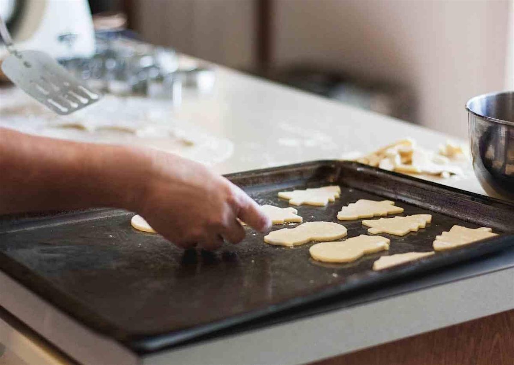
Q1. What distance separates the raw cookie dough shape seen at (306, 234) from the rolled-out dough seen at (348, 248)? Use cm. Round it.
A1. 6 cm

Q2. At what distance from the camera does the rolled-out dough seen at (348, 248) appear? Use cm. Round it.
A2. 112 cm

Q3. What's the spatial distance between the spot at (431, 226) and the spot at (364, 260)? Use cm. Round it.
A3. 13 cm

